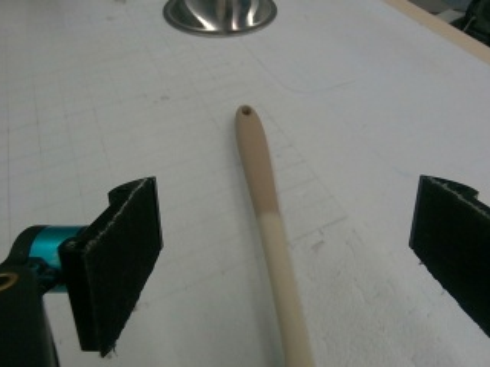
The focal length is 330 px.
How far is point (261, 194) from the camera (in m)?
0.233
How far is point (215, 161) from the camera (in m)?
0.264
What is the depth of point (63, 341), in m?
0.180
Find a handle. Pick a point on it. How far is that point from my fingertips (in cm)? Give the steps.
Where the fingertips would meet: at (277, 202), depth ≈ 11.2 cm
Handle: at (264, 184), depth ≈ 23.9 cm
Ahead = object depth − fingertip depth = 23.9 − 11.2 = 12.7 cm
Right of the fingertips ≈ 0.1 cm
Down from the fingertips ≈ -0.6 cm
Straight-line distance = √(ahead² + right² + down²) = √(12.7² + 0.1² + (-0.6)²) = 12.7 cm
